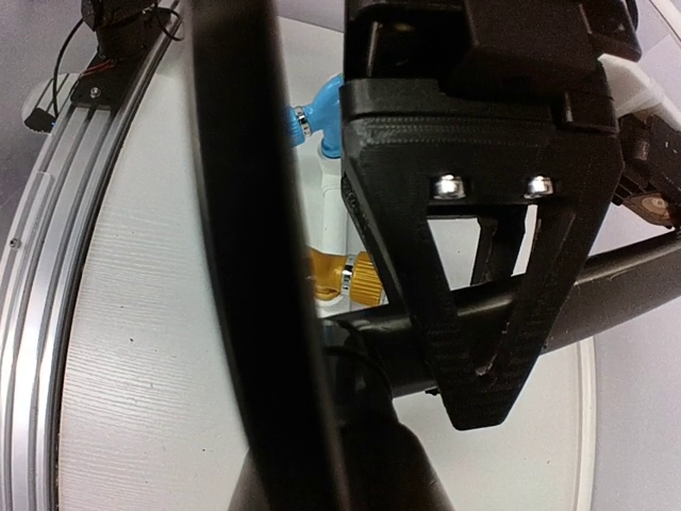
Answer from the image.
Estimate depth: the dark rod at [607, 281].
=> The dark rod at [607, 281] sits about 0.095 metres away.
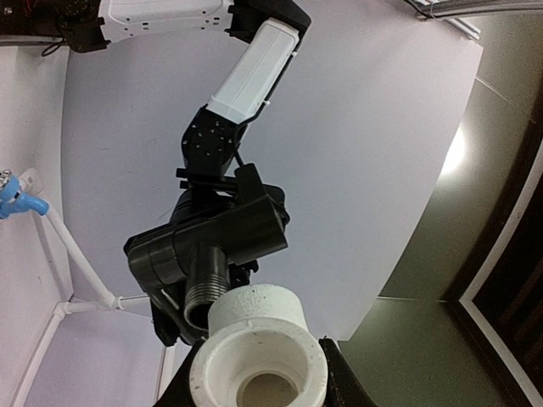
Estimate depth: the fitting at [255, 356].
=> The fitting at [255, 356] sits about 0.079 metres away.
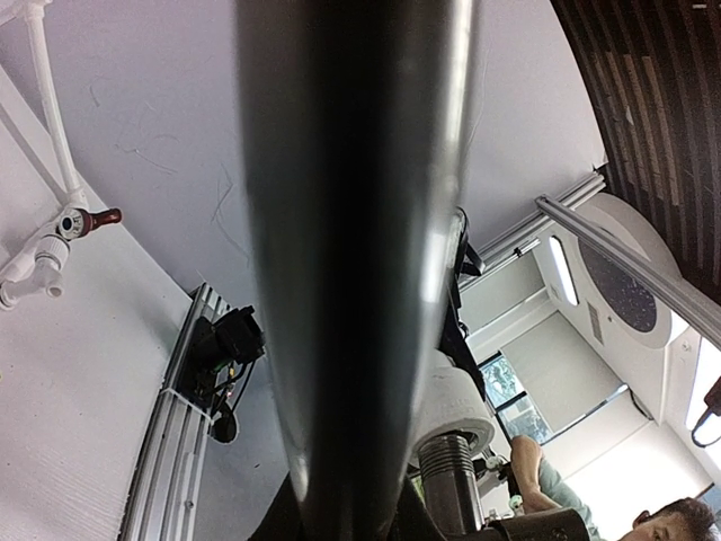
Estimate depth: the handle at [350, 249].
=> The handle at [350, 249] sits about 0.035 metres away.
